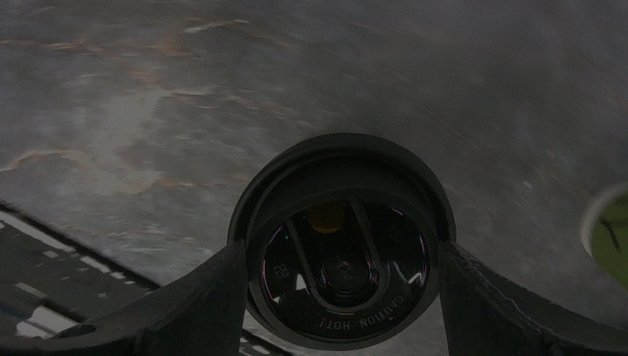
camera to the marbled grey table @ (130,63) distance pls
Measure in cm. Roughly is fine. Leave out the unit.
25
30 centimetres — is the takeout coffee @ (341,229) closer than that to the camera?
Yes.
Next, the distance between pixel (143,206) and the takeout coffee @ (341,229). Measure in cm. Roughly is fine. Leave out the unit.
17
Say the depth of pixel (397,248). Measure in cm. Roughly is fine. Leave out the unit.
14
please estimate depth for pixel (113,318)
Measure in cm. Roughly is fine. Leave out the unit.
9
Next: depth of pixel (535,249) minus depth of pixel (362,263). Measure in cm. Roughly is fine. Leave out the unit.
14
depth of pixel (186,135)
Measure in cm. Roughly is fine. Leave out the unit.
26
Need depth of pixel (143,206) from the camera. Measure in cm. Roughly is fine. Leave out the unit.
27
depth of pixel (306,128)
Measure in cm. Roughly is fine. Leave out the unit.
26
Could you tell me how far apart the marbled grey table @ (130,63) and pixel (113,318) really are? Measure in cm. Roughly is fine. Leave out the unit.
20
